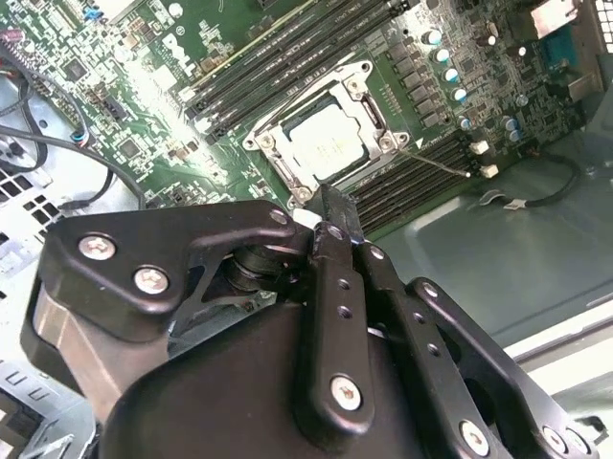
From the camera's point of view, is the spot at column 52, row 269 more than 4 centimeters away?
yes
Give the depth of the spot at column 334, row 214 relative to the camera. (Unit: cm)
14.3 centimeters
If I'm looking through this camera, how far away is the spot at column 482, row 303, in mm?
206 millimeters
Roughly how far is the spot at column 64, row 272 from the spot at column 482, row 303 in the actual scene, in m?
0.201 meters
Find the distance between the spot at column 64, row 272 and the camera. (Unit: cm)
6.4 centimeters
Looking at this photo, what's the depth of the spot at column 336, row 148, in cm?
26.8 centimeters
